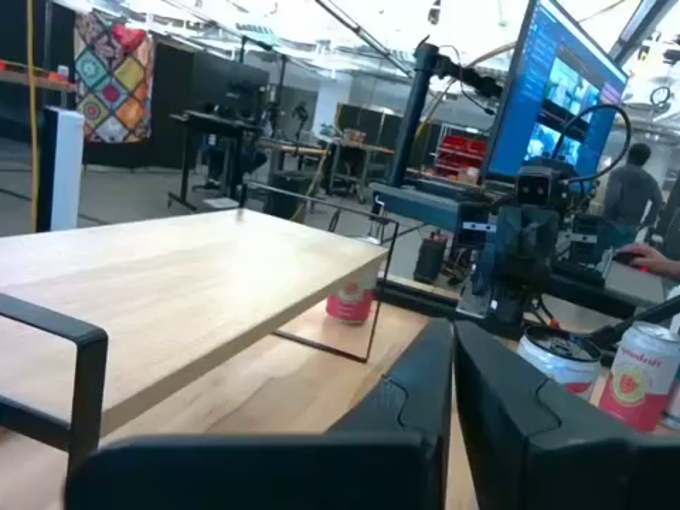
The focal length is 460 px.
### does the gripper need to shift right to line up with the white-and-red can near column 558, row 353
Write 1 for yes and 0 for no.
1

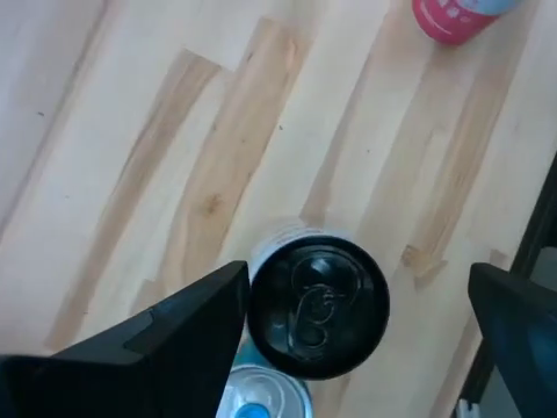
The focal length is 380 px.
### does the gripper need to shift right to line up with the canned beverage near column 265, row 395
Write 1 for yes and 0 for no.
0

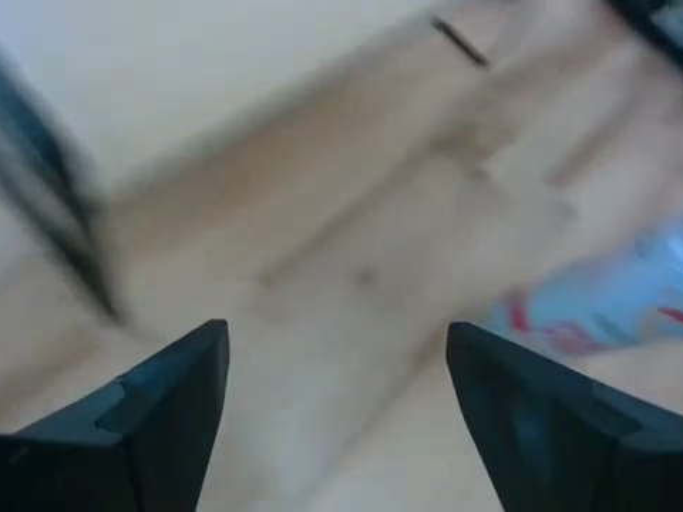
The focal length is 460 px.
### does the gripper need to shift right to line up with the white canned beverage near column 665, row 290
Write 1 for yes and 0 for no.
1

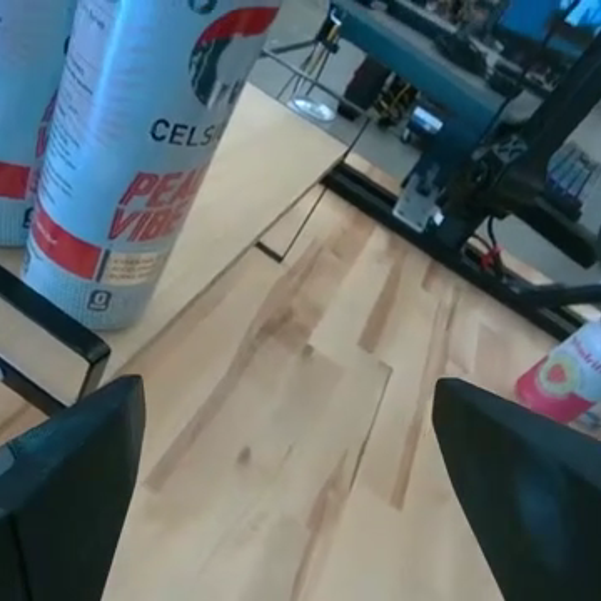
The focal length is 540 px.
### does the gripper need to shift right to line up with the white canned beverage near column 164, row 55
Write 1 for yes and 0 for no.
0

